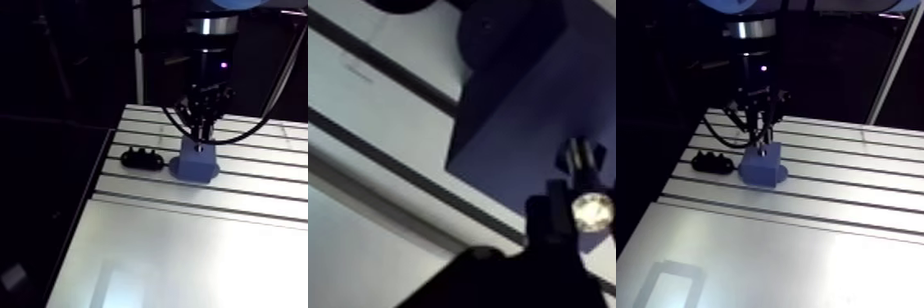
The blue block at <563, 77> is at a depth of 18.1 cm.
Between the surface at <424, 144> and the surface at <555, 151>, the object deeper in the scene is the surface at <424, 144>.
The camera is separated from the surface at <503, 144> by 19.8 cm.
